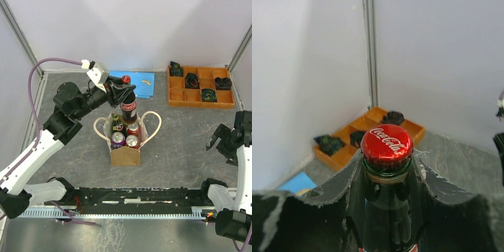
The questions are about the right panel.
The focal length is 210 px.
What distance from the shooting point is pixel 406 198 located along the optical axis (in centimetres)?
6.6

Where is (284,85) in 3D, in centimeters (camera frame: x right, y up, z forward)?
(-26.6, 11.4, 59.9)

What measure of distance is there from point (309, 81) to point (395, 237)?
0.615 m

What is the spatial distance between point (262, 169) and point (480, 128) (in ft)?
2.495

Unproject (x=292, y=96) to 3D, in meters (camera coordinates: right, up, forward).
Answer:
(-0.257, 0.088, 0.632)

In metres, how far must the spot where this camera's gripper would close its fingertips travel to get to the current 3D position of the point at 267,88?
0.526

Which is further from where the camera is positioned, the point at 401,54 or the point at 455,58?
the point at 401,54

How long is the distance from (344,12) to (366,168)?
2.344 feet

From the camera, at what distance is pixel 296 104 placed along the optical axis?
65.3 cm

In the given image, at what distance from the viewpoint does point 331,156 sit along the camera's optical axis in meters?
0.704

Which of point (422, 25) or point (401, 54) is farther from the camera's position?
point (401, 54)

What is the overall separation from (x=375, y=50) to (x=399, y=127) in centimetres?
81.2

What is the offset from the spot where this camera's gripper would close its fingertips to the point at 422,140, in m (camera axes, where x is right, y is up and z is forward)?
(0.172, -0.037, 0.673)

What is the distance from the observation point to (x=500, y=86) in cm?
64.8

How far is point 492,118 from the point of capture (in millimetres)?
719

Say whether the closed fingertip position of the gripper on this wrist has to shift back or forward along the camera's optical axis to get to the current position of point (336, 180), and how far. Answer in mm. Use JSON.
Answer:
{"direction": "back", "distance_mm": 60}

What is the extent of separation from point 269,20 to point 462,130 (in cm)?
73.7

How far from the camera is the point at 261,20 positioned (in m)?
0.497

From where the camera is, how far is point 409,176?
0.092 m

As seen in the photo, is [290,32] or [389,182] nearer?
[389,182]

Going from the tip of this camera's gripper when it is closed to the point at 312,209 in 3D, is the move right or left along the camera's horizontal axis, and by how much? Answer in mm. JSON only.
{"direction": "left", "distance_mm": 18}

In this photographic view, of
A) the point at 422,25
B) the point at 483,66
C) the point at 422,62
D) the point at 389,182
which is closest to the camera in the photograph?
the point at 389,182

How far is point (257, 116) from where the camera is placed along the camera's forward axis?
22.23 inches

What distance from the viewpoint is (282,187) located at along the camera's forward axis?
0.659 m

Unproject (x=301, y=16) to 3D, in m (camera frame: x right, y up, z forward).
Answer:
(-0.209, 0.301, 0.573)

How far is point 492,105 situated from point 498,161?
20.7 centimetres

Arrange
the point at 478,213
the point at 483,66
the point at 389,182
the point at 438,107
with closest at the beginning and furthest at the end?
1. the point at 478,213
2. the point at 389,182
3. the point at 483,66
4. the point at 438,107
